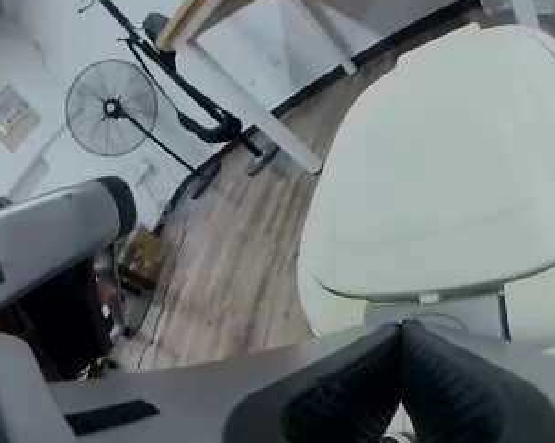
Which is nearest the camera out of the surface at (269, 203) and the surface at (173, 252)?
The surface at (269, 203).

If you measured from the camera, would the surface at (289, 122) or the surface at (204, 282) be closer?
The surface at (204, 282).

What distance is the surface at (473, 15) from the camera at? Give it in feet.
3.6ft.

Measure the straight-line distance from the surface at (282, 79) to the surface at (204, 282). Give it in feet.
5.4ft.

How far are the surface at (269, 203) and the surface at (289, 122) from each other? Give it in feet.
3.1ft.

